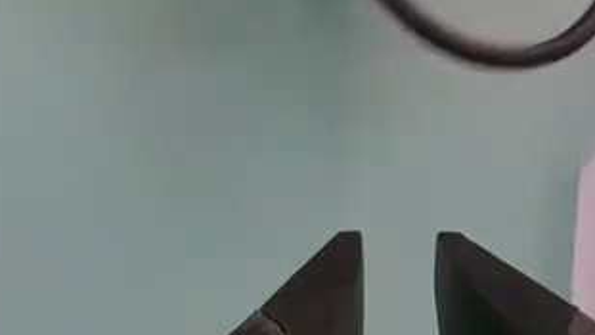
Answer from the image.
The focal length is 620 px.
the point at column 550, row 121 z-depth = 0.325 m
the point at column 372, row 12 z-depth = 0.326 m
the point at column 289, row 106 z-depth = 0.277 m
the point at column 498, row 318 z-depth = 0.072 m
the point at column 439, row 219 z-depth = 0.270 m
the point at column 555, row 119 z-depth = 0.328 m
